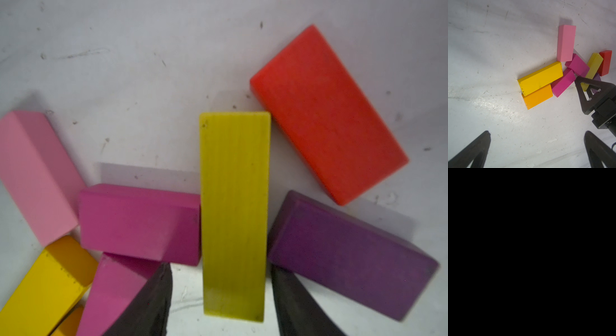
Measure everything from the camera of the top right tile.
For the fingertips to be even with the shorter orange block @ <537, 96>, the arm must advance 9.1 cm.
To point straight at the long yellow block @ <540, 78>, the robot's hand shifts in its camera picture up.
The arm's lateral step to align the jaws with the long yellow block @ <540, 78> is 0.3 cm right.
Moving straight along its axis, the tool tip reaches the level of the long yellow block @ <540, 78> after 9.8 cm.
